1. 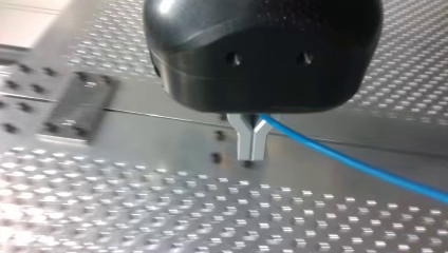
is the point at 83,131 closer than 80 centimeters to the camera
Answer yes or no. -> Yes
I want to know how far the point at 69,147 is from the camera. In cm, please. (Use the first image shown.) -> 31.7 centimeters
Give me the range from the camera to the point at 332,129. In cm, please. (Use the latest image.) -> 36.0 centimeters
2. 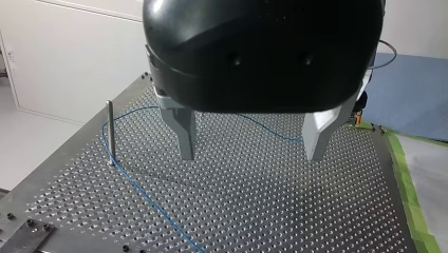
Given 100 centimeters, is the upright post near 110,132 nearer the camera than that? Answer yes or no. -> Yes
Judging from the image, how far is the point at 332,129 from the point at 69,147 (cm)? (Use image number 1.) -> 27.6 centimeters
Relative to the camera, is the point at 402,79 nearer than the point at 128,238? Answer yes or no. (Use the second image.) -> No
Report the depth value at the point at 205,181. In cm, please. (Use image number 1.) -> 30.4 centimeters
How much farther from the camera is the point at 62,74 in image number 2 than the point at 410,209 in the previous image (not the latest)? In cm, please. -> 145.7 centimeters
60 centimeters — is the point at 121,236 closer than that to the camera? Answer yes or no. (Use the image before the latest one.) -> Yes
